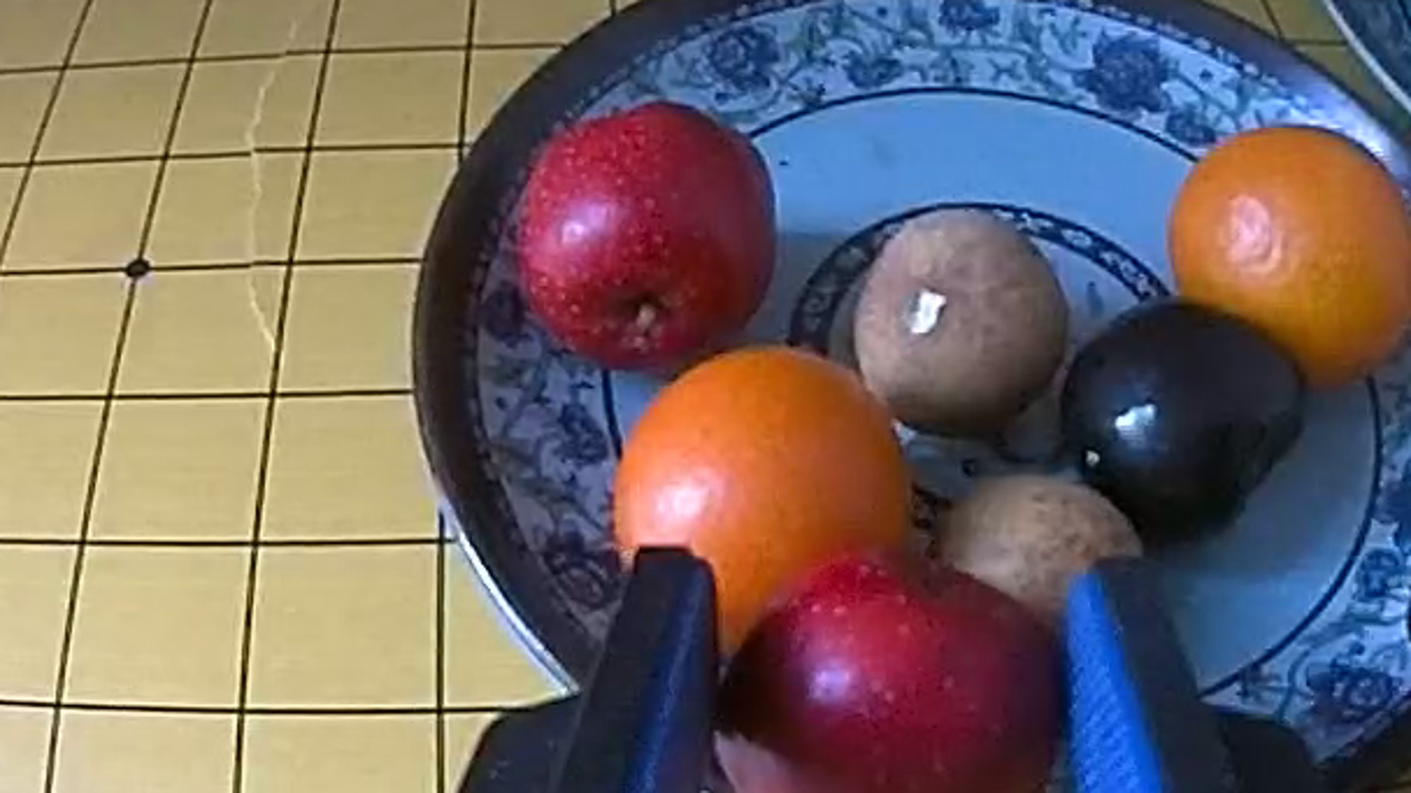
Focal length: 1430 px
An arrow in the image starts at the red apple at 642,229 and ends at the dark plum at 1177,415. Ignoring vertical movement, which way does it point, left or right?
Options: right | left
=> right
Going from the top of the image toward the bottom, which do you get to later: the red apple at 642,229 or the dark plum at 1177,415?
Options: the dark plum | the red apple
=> the dark plum
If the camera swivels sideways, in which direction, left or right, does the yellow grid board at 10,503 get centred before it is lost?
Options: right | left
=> left
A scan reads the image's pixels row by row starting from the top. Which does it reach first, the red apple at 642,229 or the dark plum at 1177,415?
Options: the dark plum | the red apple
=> the red apple
